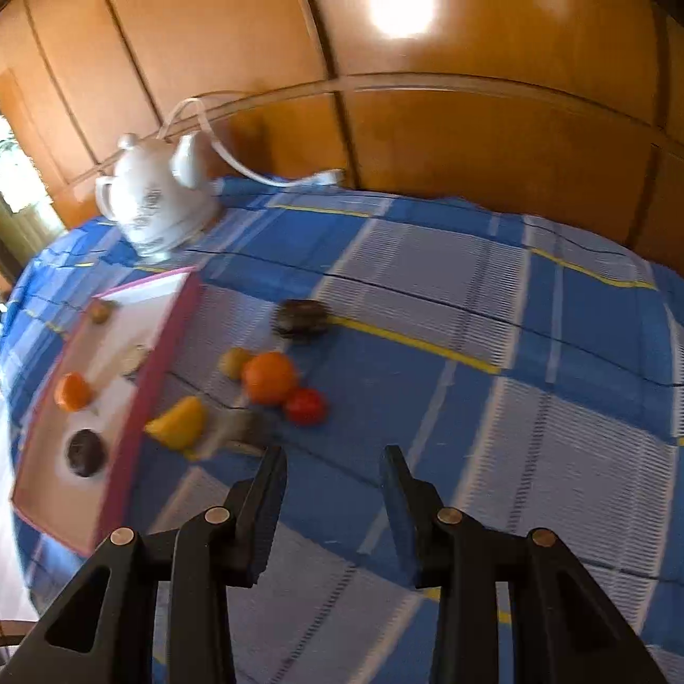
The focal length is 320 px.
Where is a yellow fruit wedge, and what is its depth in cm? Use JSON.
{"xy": [177, 428], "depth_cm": 21.8}
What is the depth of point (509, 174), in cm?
29.5
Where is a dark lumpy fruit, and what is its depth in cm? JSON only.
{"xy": [86, 452], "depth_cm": 21.7}
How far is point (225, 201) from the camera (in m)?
0.476
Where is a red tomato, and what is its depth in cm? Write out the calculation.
Position in the image: (305, 407)
Endpoints: (283, 406), (327, 406)
Size in the image = 327 - 283 = 44 px
Physical size ≈ 3.0 cm
Distance from the camera = focal length × physical size / size in the image = 320 × 3.0 / 44 = 21.8 cm
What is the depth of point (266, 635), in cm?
14.6
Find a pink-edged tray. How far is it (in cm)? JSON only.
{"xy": [77, 509], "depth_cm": 21.3}
